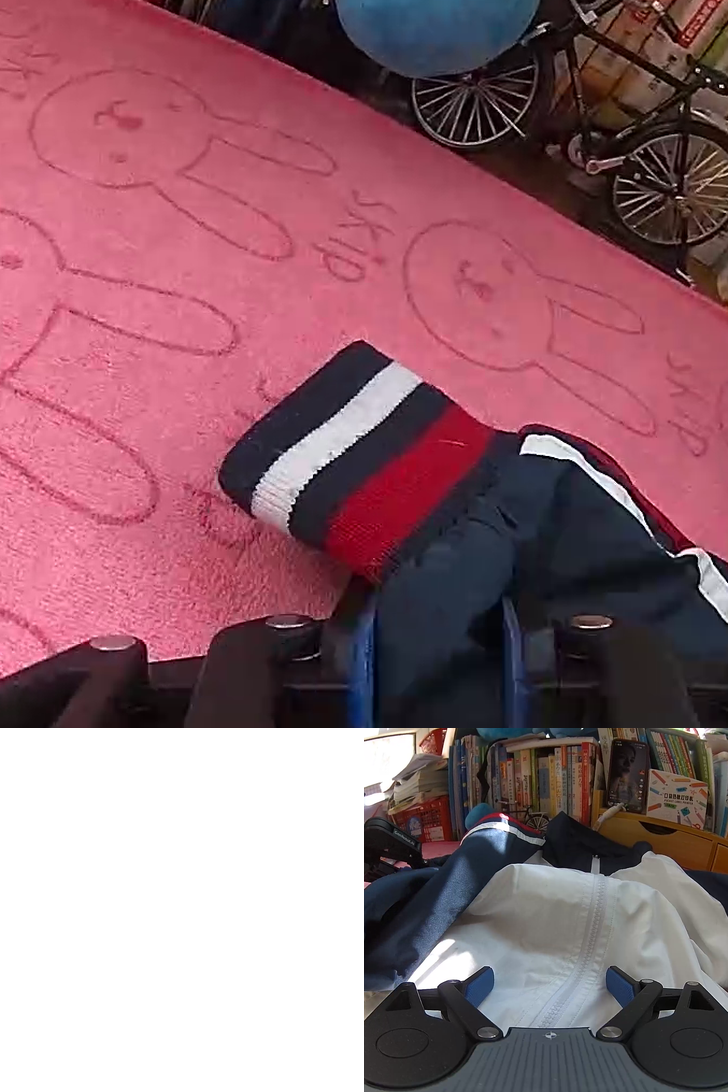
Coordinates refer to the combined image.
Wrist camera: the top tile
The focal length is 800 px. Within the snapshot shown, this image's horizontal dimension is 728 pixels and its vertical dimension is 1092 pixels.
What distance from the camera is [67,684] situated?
0.082 metres

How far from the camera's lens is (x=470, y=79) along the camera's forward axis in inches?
12.59

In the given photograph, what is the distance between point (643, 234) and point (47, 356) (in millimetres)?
273

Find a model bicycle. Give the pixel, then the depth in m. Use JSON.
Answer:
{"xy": [592, 129], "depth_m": 0.336}

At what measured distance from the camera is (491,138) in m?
0.335

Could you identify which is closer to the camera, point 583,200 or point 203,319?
point 203,319

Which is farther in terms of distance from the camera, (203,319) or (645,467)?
(645,467)

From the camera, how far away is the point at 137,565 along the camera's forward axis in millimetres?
157

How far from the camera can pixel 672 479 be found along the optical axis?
25.0 centimetres

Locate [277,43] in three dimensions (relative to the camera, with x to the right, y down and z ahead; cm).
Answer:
(-3.8, -13.4, 31.9)

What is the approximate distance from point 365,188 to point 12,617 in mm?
193

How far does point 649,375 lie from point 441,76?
0.141m

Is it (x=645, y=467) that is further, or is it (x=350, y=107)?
(x=350, y=107)

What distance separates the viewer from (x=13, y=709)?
7.6 centimetres

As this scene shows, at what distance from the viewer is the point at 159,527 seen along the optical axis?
165mm

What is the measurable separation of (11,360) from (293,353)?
2.98 inches

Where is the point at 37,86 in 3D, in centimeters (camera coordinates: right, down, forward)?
(-11.2, -9.3, 24.5)

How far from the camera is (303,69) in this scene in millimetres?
322
